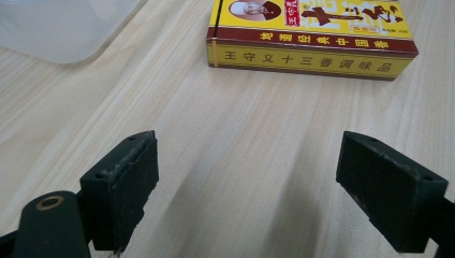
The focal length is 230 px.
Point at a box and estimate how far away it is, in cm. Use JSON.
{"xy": [337, 38], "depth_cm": 13.3}
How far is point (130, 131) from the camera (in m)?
0.14
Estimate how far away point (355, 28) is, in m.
0.14
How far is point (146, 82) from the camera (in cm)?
15.2
